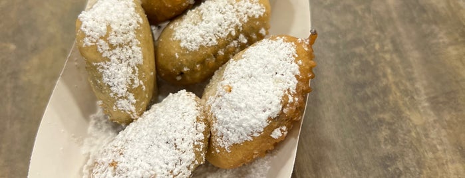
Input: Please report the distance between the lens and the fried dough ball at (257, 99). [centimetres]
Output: 24.2 cm
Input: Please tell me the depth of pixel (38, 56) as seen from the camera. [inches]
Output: 13.0 in
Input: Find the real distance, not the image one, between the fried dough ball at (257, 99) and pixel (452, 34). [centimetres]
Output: 12.9 cm
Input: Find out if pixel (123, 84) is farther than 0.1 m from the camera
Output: Yes
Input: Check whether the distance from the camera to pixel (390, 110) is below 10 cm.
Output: No
